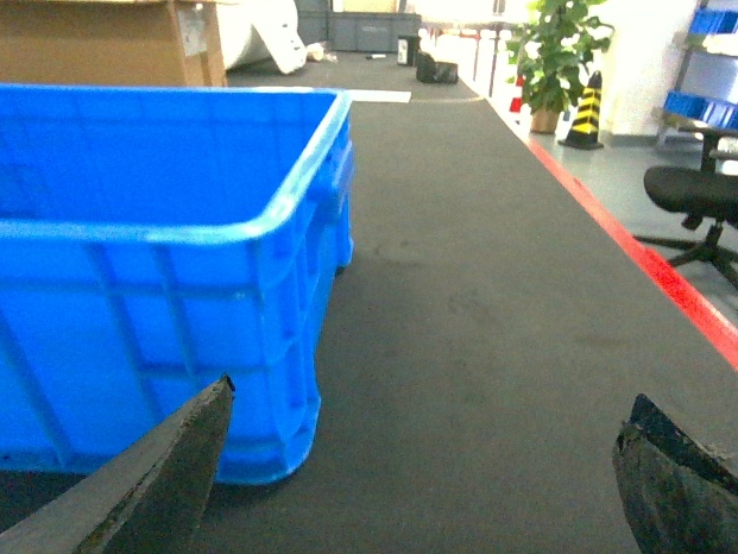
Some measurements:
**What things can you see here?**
I can see a plastic bin, a cardboard box, a potted plant, striped cones, an office chair and some bins on a rack.

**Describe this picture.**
An open plastic bin sits on the left of a dark, flat surface, with a cardboard box behind it and a plant, cones and an office chair in the background.

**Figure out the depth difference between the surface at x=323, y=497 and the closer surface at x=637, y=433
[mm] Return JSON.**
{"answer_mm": 188}

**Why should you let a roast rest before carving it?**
Resting lets the juices settle back into the meat, so it stays moist when you carve it.

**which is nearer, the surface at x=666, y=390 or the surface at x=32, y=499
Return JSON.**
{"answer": "surface at x=32, y=499"}

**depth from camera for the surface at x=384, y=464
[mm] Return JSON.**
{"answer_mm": 303}

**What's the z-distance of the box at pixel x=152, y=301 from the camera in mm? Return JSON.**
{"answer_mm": 221}

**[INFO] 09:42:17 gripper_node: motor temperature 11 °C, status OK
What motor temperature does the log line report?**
The log line reports a motor temperature of 11 °C.

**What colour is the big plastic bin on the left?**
The big plastic bin is blue.

